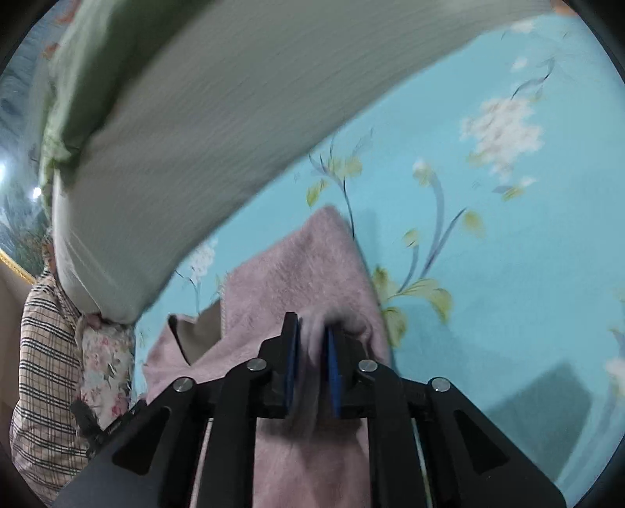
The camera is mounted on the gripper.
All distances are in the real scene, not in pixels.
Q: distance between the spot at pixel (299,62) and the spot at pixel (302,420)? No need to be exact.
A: Around 29 cm.
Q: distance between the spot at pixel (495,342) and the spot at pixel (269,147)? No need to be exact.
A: Around 27 cm.
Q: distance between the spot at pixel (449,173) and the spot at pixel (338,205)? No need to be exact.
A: Around 9 cm.
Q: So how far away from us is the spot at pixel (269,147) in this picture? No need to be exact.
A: Close to 25 cm.
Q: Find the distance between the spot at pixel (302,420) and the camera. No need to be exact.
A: 9 cm from the camera.
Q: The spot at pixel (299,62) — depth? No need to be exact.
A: Roughly 18 cm.
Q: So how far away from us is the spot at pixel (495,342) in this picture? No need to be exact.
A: 8 cm.
